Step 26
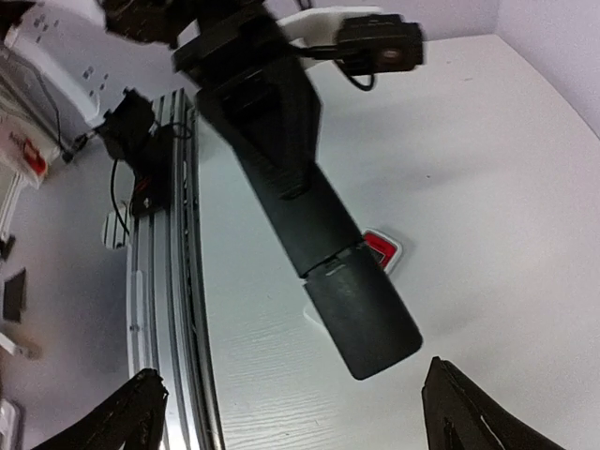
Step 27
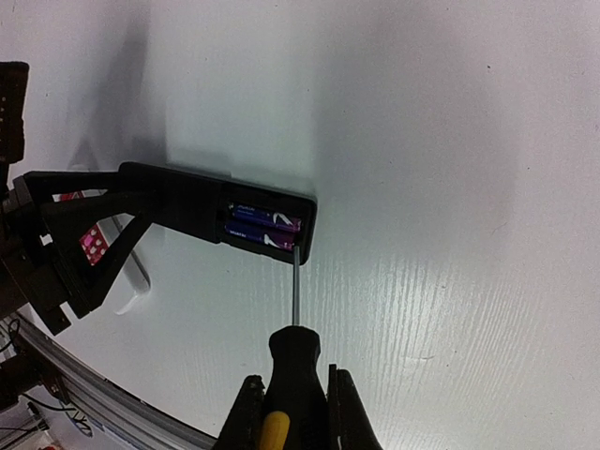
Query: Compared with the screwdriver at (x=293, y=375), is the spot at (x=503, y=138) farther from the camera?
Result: Yes.
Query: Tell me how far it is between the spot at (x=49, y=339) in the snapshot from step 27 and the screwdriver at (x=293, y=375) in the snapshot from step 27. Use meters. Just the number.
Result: 0.495
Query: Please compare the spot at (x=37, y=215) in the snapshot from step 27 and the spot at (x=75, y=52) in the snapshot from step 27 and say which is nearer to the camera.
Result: spot at (x=37, y=215) in the snapshot from step 27
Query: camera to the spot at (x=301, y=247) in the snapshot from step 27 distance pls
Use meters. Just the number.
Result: 0.173
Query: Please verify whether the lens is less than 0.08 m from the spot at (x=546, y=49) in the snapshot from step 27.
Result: No.
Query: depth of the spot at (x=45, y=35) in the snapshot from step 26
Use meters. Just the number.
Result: 0.273
